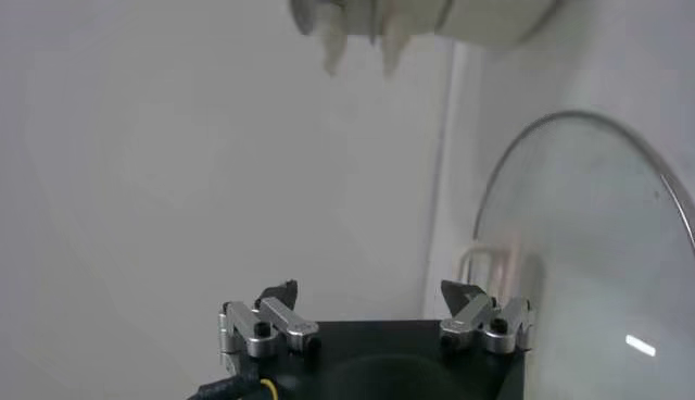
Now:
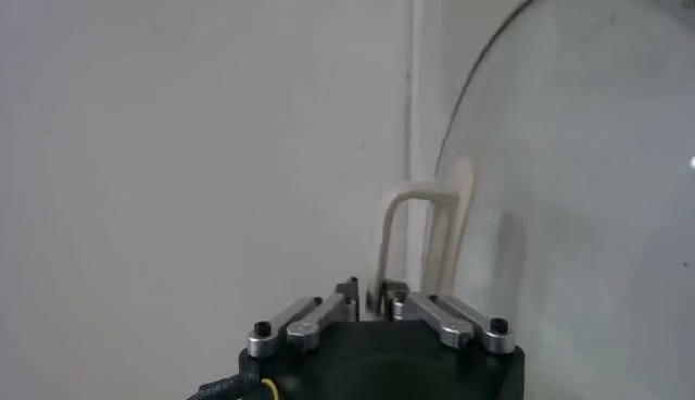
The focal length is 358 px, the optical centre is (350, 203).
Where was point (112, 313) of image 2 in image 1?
[156, 314]
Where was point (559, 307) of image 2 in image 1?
[561, 337]
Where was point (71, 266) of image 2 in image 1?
[127, 268]
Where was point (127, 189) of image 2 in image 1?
[187, 205]
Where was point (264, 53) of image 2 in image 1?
[321, 103]
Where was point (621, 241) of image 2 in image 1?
[603, 296]
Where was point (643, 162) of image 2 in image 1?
[617, 249]
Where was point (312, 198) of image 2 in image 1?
[347, 229]
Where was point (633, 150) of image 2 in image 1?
[612, 241]
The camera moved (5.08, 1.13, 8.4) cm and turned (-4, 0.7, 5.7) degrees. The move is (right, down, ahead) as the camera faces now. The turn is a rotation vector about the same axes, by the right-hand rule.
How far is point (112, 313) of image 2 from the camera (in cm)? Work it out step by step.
Same point in image 1: (156, 314)
Lens distortion: small
Without the rotation = (156, 314) rotated by (4, -0.7, -5.7) degrees = (165, 306)
Parallax in x = 165 - 112 = 53 px
Pixels from centre = 165 - 350 = -185 px
Depth = (focal length * move right - pixels from centre * move ahead) / parallax = (358 * 5.08 - (-185) * 8.4) / 53 = (1818.64 - (-1554)) / 53 = 3372.64 / 53 = 63.6 cm
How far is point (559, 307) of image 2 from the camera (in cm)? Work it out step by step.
Same point in image 1: (561, 337)
Lens distortion: small
Without the rotation = (561, 337) rotated by (4, -0.7, -5.7) degrees = (561, 288)
Parallax in y = 288 - 307 = -19 px
Pixels from centre = 288 - 203 = 85 px
Depth = (focal length * move down - pixels from centre * move ahead) / parallax = (358 * 1.13 - 85 * 8.4) / (-19) = (404.54 - 714) / (-19) = -309.46 / (-19) = 16.3 cm
